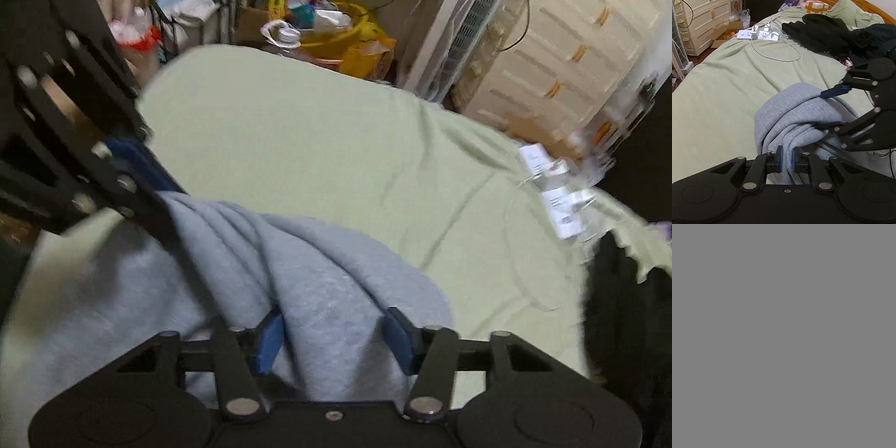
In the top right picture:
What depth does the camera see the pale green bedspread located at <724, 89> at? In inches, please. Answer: 15.6 inches
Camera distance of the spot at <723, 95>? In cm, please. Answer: 38.5 centimetres
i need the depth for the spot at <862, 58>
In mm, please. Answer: 575 millimetres
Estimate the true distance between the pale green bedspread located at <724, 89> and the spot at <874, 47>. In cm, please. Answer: 74.3 centimetres
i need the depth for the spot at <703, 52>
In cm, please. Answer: 129.1 centimetres
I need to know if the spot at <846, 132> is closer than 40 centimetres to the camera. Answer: Yes
